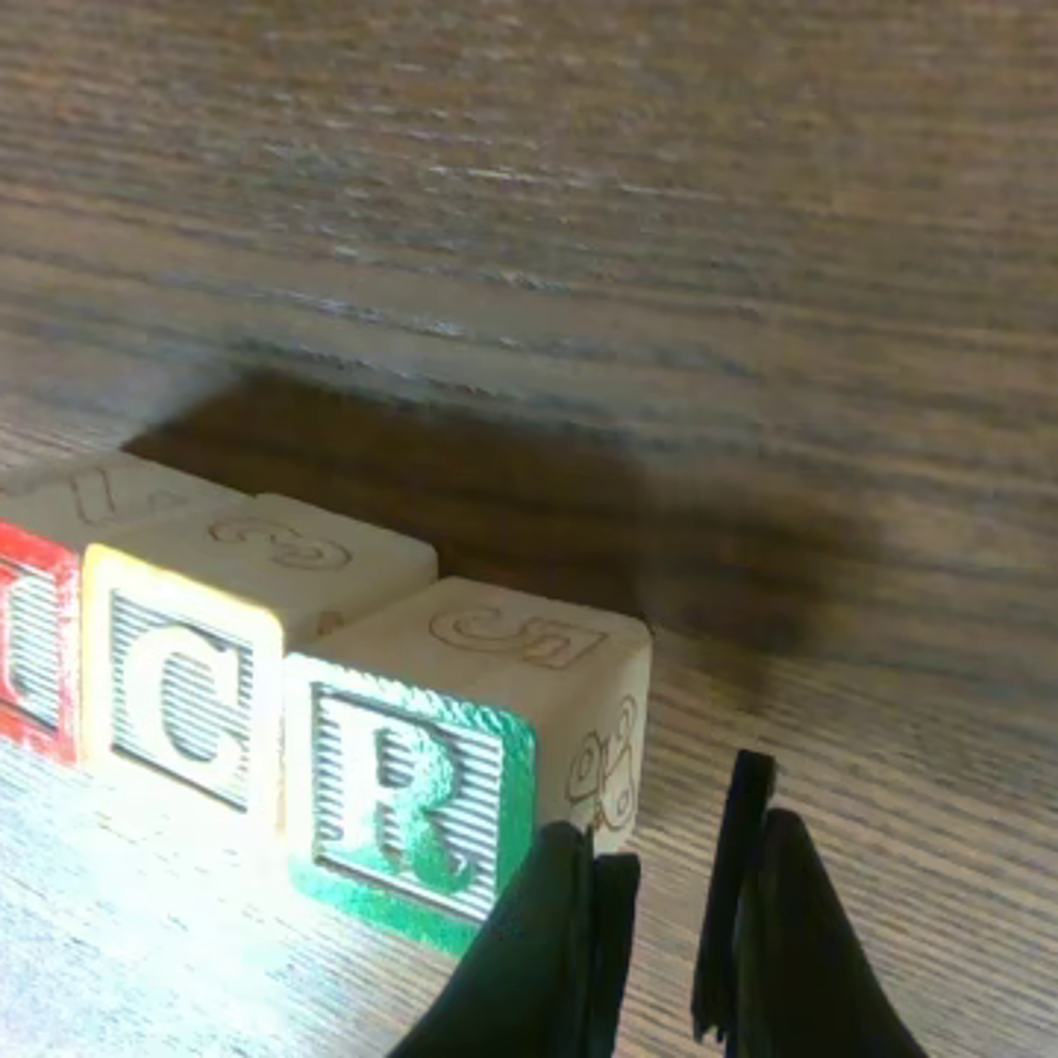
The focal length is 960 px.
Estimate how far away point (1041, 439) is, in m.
0.10
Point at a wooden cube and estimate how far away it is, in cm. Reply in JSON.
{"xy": [221, 586], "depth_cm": 10.5}
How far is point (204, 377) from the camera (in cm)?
13.6
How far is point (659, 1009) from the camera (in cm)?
12.9
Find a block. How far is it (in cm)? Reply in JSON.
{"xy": [7, 524], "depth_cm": 11.4}
